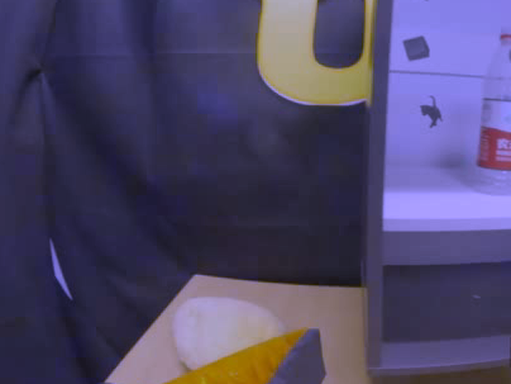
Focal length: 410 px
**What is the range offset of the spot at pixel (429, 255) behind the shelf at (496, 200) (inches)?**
9.4

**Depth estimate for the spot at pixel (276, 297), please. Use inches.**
33.8

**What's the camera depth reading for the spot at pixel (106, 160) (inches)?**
35.4

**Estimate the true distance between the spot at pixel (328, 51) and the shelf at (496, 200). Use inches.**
19.2

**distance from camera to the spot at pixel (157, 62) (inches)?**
32.3

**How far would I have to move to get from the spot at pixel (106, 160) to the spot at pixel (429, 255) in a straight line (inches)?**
28.3

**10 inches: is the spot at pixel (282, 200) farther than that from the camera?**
yes

